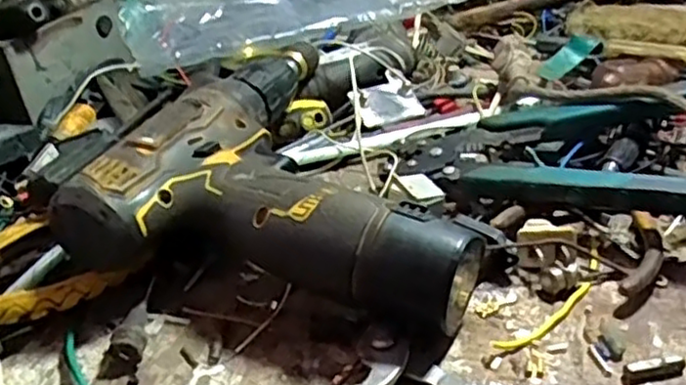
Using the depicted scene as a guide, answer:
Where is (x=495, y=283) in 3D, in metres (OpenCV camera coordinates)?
(0.074, 0.044, 0.336)

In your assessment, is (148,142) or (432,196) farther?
(432,196)

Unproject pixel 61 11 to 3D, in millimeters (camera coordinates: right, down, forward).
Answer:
(-234, -151, 579)

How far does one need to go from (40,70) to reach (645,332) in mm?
467

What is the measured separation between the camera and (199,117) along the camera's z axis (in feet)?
1.191

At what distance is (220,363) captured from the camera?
0.307m

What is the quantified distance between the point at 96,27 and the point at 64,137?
0.471ft

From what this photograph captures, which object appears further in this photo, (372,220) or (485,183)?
(485,183)

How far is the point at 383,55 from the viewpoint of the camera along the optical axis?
0.504 m

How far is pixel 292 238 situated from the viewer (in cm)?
29.6

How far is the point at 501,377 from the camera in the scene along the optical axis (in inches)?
11.18

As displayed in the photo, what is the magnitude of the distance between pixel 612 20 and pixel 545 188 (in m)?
0.269

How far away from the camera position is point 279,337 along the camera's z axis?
31.7 centimetres

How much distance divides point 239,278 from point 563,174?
0.172 metres

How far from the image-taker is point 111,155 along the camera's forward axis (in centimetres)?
33.3

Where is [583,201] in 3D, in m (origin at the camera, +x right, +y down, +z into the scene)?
(0.119, 0.005, 0.344)

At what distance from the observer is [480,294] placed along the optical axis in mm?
329

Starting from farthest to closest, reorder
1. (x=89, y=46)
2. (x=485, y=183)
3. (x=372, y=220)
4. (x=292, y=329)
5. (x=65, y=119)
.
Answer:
(x=89, y=46), (x=65, y=119), (x=485, y=183), (x=292, y=329), (x=372, y=220)

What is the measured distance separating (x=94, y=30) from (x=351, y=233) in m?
0.408

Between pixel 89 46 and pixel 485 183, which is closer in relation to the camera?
pixel 485 183

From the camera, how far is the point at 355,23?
0.538 m

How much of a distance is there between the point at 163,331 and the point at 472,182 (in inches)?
6.89

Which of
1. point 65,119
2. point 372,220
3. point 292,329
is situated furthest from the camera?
point 65,119
